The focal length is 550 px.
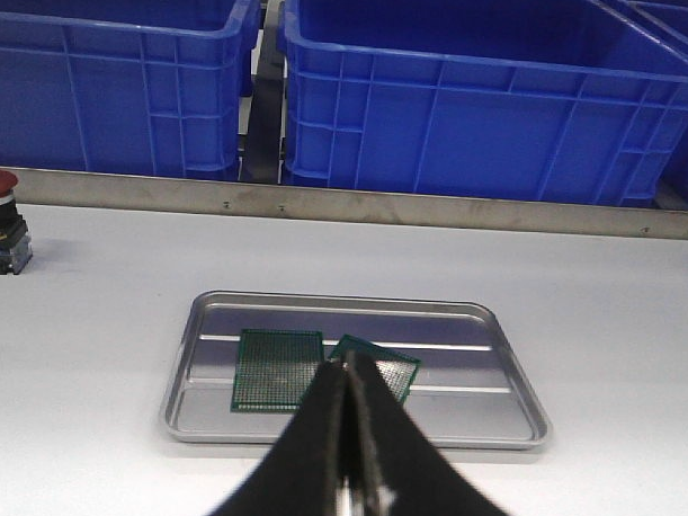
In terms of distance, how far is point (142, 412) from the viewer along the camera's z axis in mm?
334

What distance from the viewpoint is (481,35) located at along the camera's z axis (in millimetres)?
787

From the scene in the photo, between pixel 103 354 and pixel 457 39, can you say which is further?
pixel 457 39

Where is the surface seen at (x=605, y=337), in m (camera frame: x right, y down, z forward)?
(0.210, 0.064, 0.454)

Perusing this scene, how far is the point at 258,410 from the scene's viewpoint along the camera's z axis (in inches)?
13.41

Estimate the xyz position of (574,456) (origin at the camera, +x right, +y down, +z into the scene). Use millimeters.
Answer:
(139, 119, 340)

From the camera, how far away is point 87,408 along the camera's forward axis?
332 millimetres

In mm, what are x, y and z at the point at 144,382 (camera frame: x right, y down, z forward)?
(-127, 79, 356)

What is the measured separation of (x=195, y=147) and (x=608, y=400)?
41.6cm

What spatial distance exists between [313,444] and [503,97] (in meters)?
0.503

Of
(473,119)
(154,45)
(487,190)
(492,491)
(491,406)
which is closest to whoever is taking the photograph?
(492,491)

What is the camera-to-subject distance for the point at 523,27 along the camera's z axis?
30.90 inches

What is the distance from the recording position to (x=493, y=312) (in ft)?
1.534

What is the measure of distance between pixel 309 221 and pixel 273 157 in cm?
9.2

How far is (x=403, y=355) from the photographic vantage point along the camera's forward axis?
0.401 m

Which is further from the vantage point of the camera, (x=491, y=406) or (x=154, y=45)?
(x=154, y=45)

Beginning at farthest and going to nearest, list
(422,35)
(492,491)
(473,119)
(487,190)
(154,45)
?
1. (422,35)
2. (487,190)
3. (473,119)
4. (154,45)
5. (492,491)

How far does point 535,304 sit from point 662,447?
0.156 meters

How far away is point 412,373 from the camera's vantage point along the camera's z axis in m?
0.386

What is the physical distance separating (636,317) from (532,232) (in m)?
0.155

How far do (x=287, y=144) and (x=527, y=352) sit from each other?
315 millimetres

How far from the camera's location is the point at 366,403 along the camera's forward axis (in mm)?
92

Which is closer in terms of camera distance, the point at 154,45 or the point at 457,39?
the point at 154,45
